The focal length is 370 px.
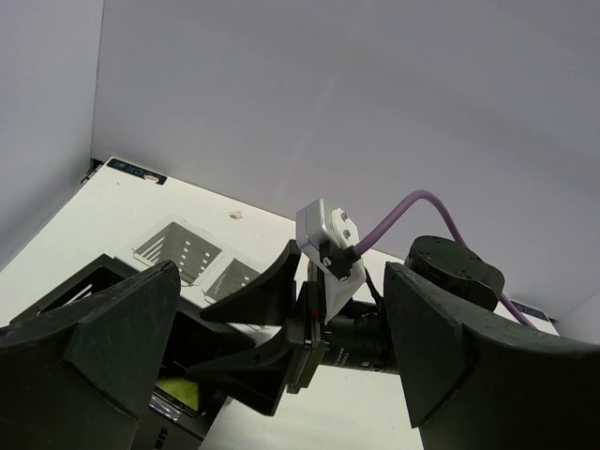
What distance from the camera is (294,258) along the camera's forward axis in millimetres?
308

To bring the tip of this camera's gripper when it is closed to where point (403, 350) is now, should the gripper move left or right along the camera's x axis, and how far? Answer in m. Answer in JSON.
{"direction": "right", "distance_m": 0.042}

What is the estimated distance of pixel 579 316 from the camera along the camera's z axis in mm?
921

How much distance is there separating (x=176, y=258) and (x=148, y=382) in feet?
1.27

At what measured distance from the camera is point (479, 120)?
662 millimetres

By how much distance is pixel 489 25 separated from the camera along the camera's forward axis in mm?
572

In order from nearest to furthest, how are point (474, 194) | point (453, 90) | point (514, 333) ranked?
point (514, 333), point (453, 90), point (474, 194)

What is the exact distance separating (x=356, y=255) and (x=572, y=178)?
0.71m

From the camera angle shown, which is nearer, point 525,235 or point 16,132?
point 16,132

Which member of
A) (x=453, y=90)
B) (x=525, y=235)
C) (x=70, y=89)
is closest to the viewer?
(x=70, y=89)

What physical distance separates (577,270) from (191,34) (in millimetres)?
979

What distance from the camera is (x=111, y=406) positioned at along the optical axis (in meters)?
0.10

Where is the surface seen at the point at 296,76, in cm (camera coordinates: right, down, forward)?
(0.7, -26.1, 62.9)

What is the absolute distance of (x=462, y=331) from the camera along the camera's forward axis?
79 mm

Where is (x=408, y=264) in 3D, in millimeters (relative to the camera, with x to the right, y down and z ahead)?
(84, 26, 268)

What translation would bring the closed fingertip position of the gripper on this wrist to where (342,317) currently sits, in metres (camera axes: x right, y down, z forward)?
(0.044, 0.053, 0.140)

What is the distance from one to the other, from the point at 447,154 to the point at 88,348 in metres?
0.73

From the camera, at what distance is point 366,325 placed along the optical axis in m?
0.29

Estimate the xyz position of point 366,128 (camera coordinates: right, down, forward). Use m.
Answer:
(0.135, -0.184, 0.679)

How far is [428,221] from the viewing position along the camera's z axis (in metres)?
0.80

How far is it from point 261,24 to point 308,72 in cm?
10.7

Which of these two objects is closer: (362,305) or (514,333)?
(514,333)

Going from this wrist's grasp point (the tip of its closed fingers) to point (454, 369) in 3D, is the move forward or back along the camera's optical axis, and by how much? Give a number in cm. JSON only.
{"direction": "back", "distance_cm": 6.7}

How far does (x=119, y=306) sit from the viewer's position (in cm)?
10.0

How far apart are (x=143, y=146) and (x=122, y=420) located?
0.70 metres

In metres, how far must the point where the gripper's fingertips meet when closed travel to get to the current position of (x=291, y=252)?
0.16

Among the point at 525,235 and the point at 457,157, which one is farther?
the point at 525,235
